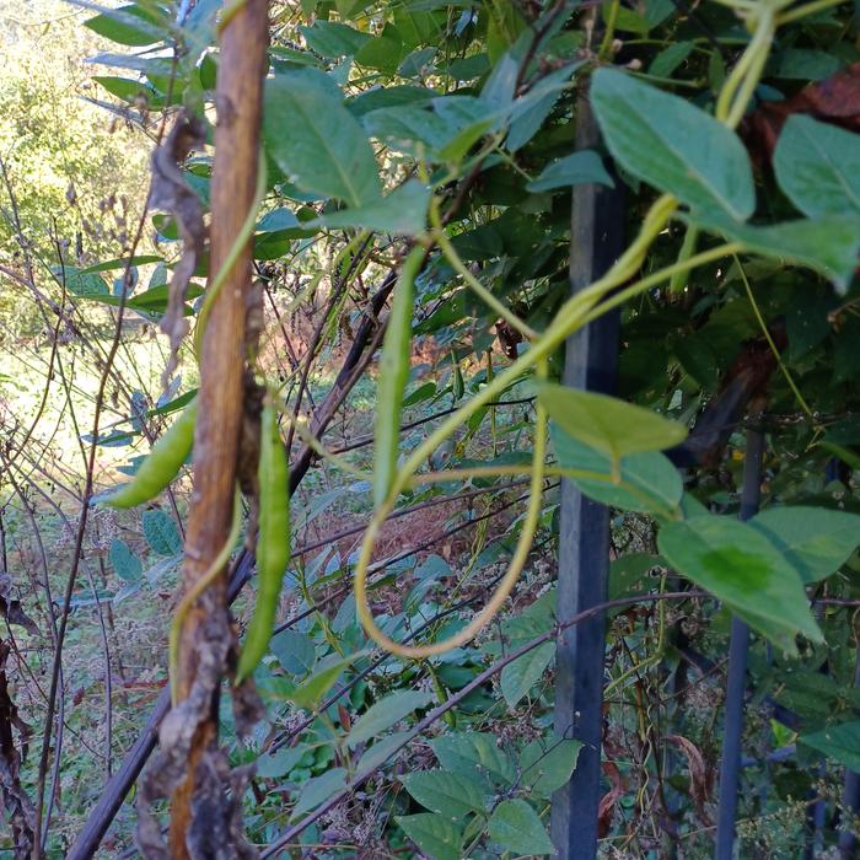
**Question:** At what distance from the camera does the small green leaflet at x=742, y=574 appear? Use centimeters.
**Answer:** 32.8cm

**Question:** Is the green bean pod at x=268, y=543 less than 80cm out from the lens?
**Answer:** Yes

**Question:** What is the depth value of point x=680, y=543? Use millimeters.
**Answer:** 340mm

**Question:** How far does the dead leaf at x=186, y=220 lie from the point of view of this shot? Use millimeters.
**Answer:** 333mm

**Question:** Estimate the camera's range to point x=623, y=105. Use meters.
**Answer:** 0.306m

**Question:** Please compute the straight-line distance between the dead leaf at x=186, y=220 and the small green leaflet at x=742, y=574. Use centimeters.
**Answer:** 17.8cm

